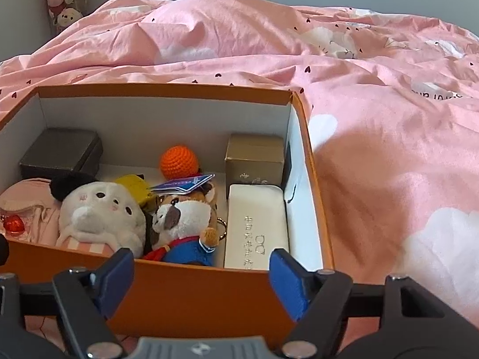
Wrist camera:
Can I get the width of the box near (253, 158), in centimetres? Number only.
5.8

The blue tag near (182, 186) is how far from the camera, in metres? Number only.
0.287

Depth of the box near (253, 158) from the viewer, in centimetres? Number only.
32.5

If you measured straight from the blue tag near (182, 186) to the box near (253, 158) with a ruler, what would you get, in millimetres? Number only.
82

